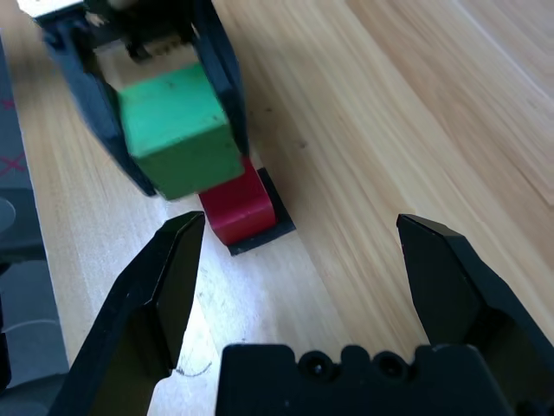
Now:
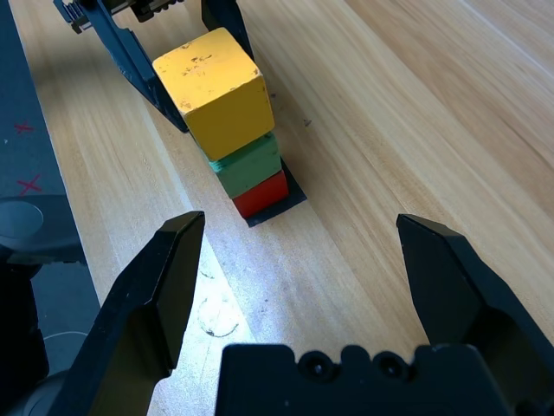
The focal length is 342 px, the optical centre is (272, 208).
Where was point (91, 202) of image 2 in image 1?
[61, 213]
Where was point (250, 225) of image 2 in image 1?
[233, 254]
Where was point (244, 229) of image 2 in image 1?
[226, 257]
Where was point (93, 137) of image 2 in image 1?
[69, 139]
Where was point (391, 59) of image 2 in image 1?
[398, 81]
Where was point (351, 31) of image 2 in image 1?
[358, 47]
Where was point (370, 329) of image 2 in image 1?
hidden
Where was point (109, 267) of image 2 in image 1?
[75, 288]
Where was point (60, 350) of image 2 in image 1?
[32, 340]
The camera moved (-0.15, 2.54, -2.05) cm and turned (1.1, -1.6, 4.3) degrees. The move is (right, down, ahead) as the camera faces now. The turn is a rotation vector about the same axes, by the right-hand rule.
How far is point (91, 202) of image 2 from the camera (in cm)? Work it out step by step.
In image 1: (61, 213)
Lens distortion: small
Corrected for the turn = (61, 213) rotated by (-1.1, 1.6, -4.3) degrees = (75, 235)
Disparity in y = 235 - 202 = 33 px
Pixels from centre = 235 - 208 = 27 px
Depth = (focal length * move down - pixels from centre * move ahead) / disparity = (342 * 2.54 - 27 * (-2.05)) / 33 = (868.68 - (-55.35)) / 33 = 924.03 / 33 = 28.0 cm
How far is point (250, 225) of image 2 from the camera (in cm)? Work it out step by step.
In image 1: (233, 254)
Lens distortion: small
Corrected for the turn = (233, 254) rotated by (-1.1, 1.6, -4.3) degrees = (246, 263)
Disparity in y = 263 - 225 = 38 px
Pixels from centre = 263 - 208 = 55 px
Depth = (focal length * move down - pixels from centre * move ahead) / disparity = (342 * 2.54 - 55 * (-2.05)) / 38 = (868.68 - (-112.75)) / 38 = 981.43 / 38 = 25.8 cm
